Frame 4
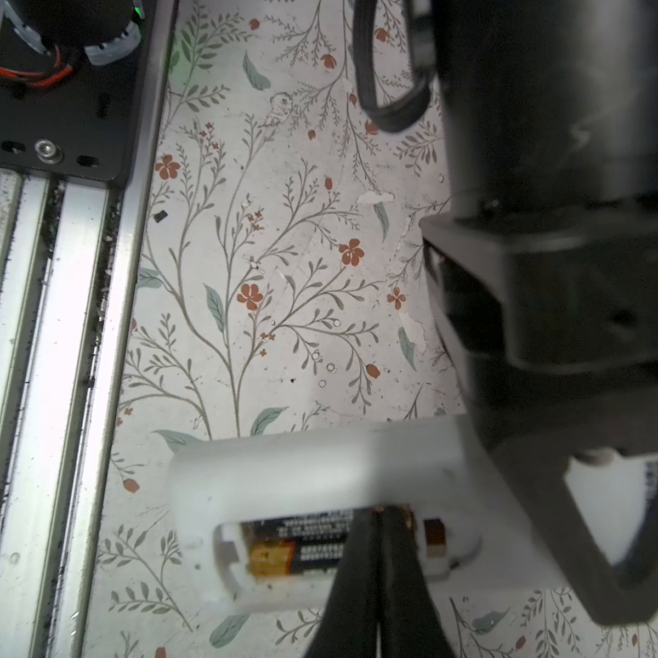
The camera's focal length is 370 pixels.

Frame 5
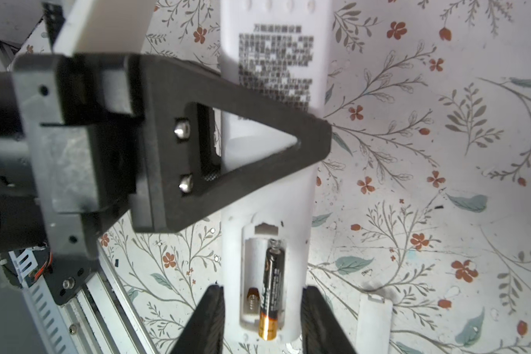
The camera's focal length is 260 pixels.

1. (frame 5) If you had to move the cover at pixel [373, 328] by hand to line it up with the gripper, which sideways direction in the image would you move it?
left
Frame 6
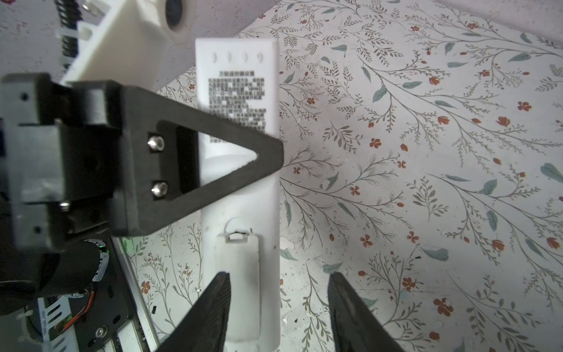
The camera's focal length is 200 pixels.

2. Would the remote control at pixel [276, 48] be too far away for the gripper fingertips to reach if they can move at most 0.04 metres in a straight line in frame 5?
yes
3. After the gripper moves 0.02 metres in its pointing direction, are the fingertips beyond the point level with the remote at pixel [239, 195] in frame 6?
no
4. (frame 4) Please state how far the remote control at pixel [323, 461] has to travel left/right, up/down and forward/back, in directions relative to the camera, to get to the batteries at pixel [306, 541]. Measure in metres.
0.01 metres left, 0.02 metres down, 0.01 metres forward
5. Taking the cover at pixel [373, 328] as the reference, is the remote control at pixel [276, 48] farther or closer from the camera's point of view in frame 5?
closer
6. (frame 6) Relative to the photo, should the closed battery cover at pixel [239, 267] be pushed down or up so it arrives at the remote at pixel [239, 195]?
up
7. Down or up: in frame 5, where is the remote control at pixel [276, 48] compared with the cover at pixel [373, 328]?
up
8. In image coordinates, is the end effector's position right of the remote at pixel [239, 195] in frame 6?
yes
